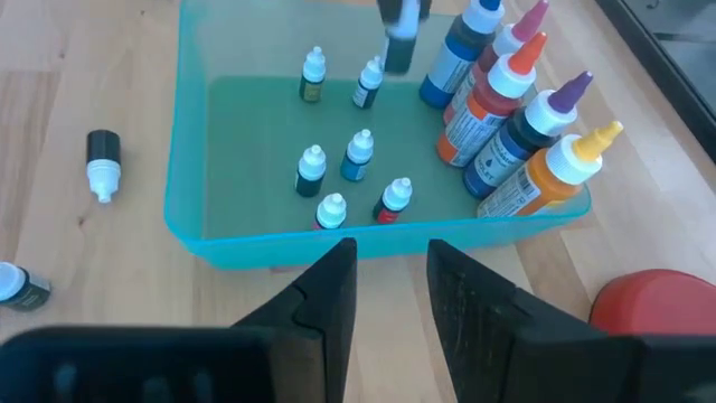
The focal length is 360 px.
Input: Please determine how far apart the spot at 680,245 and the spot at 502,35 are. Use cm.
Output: 25.6 cm
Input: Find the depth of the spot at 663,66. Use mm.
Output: 440 mm
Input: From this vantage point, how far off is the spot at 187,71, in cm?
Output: 23.0 cm
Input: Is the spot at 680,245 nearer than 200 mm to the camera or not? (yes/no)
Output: No
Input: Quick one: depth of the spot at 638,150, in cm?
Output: 37.5 cm
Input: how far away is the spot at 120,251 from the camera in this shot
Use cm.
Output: 21.9 cm
